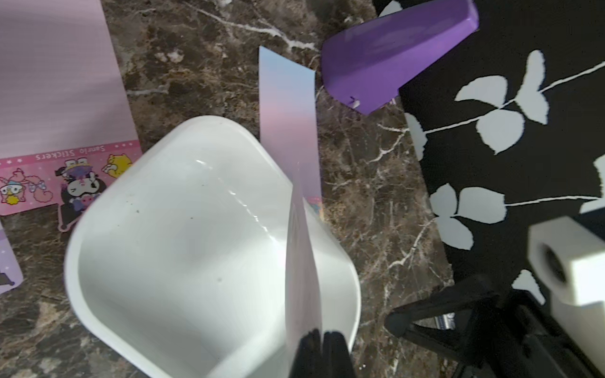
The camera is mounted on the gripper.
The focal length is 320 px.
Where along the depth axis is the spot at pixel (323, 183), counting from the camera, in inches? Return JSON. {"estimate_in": 16.7}
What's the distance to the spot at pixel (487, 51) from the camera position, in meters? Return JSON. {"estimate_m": 0.563}
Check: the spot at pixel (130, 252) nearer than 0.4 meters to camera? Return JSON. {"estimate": true}
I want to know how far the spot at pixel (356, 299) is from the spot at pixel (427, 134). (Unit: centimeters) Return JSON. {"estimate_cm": 46.1}
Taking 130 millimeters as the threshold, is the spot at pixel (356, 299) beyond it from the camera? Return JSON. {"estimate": true}
